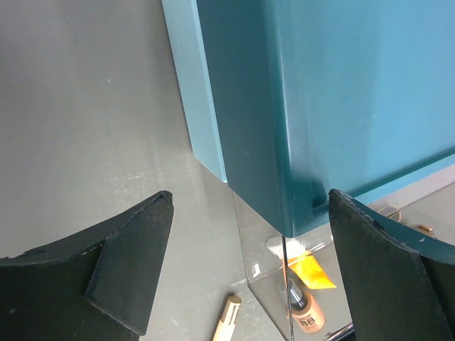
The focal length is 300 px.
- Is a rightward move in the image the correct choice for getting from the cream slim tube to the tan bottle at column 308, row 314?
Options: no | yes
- yes
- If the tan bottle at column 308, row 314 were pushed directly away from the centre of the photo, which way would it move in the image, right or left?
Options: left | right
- right
